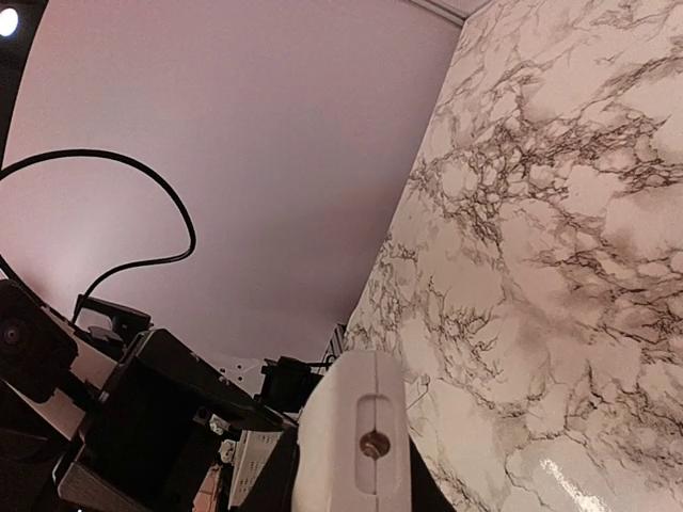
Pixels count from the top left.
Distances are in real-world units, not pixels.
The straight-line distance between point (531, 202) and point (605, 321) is 14.5cm.
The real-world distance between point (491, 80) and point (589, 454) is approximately 46.1cm.
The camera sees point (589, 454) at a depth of 15.8cm.
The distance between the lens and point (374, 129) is 70.1cm.
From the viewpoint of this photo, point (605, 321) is 18.6cm away.
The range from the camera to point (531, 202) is 30.0cm.
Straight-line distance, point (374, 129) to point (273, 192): 23.5cm.
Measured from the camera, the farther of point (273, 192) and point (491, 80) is point (273, 192).
